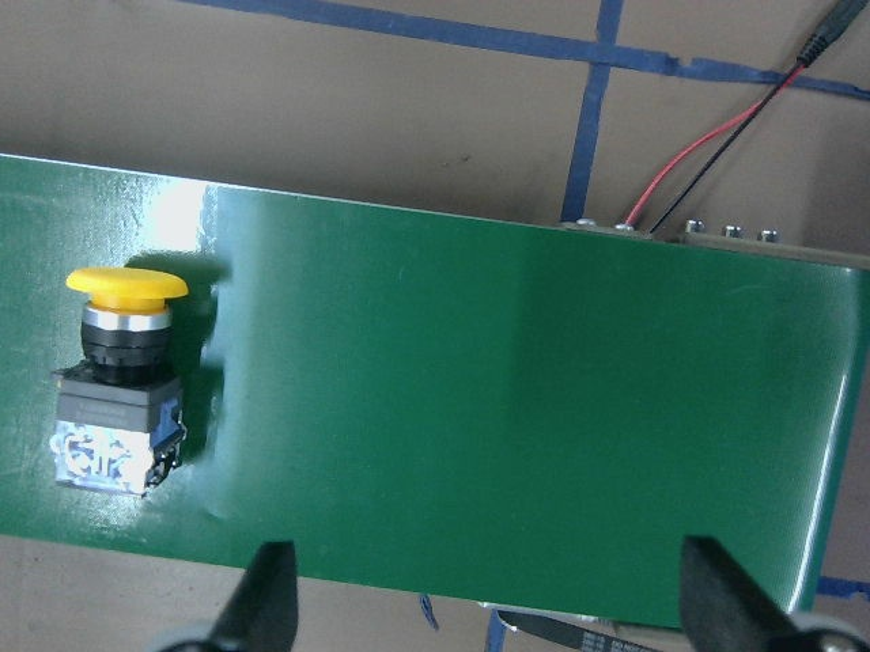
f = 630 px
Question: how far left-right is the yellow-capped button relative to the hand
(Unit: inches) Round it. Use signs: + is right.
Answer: -5

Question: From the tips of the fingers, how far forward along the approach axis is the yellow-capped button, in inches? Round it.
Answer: 3

